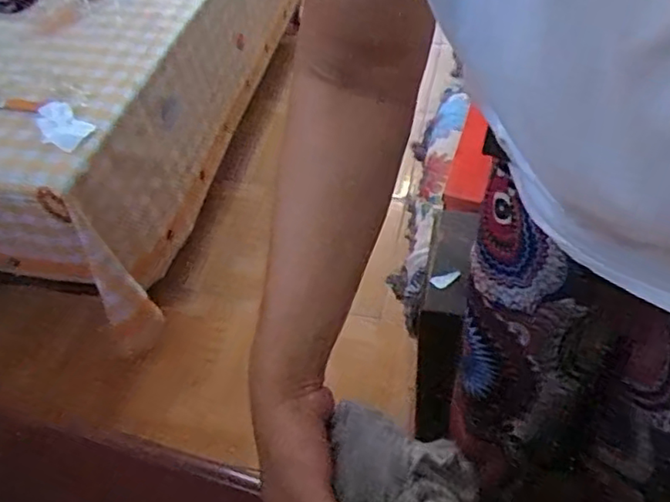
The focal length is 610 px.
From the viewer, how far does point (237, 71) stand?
1.55m

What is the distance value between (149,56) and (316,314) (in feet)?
3.20

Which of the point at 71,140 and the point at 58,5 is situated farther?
the point at 58,5

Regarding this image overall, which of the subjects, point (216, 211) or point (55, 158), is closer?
point (55, 158)

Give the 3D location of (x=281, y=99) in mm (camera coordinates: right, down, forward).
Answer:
(-157, -444, 1790)

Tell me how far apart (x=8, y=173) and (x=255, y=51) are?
2.677ft

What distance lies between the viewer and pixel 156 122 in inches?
47.89

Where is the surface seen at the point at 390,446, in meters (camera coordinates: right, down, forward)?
(0.036, 0.128, 0.401)

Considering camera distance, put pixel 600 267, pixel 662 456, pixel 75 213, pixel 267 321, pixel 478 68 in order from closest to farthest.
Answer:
pixel 478 68 < pixel 267 321 < pixel 600 267 < pixel 662 456 < pixel 75 213

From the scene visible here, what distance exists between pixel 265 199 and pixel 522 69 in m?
1.42

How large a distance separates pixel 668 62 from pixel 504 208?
35.3cm

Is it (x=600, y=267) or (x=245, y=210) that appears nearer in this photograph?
(x=600, y=267)

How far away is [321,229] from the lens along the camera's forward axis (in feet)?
1.36

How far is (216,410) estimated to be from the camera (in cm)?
137.9

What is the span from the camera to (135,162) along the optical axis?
1.14 metres

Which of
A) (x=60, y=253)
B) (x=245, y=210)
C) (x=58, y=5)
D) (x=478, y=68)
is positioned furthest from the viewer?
(x=245, y=210)

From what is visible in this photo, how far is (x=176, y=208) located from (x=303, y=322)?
968mm

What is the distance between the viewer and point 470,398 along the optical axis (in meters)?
0.74

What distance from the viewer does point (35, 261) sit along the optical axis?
1.15 meters

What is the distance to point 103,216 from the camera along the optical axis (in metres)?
1.06

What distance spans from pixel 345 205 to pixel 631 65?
8.65 inches

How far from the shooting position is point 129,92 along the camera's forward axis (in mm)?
1167

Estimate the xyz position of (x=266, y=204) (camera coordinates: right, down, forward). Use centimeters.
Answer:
(-18.7, -12.6, 167.6)
